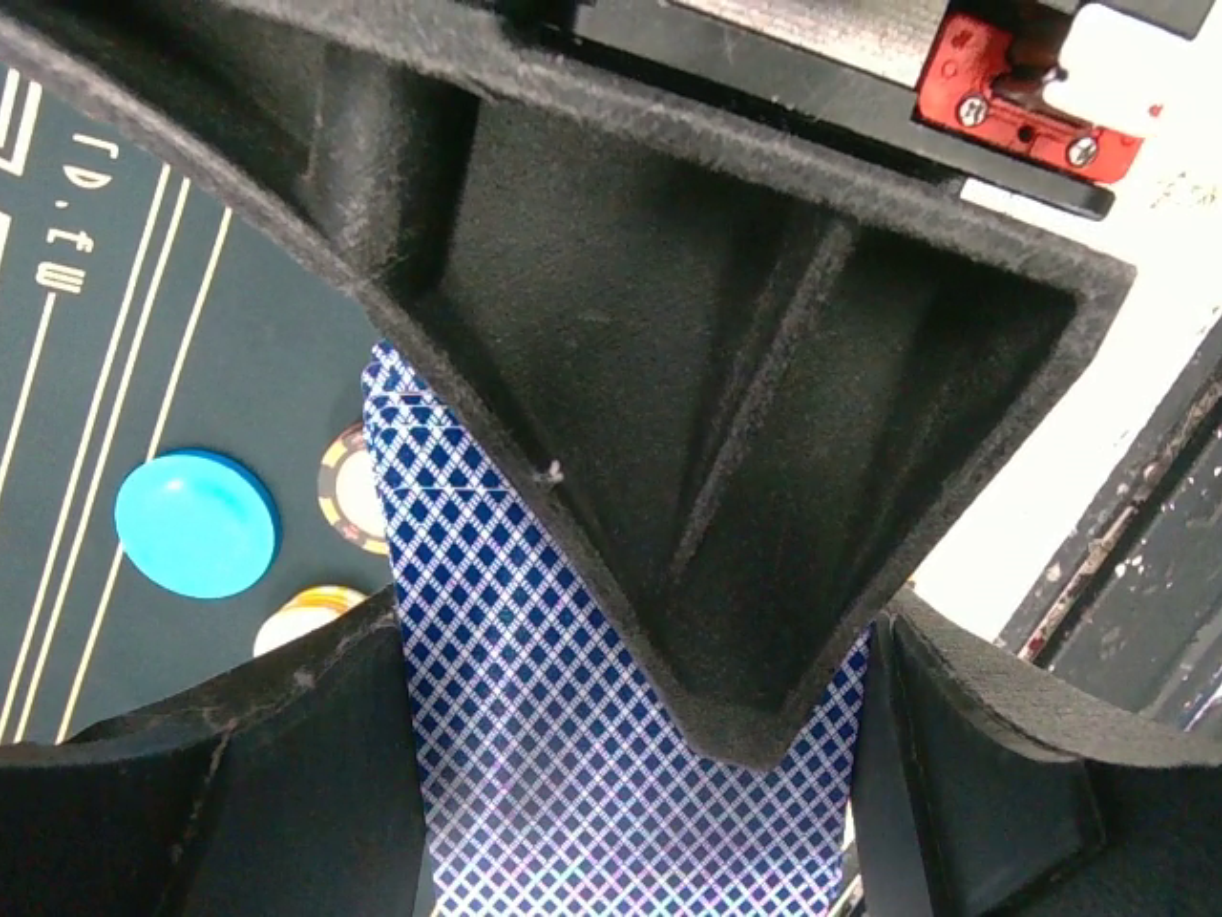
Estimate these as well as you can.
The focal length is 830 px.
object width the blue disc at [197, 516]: 5.2 cm
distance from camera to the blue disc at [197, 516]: 26.4 cm
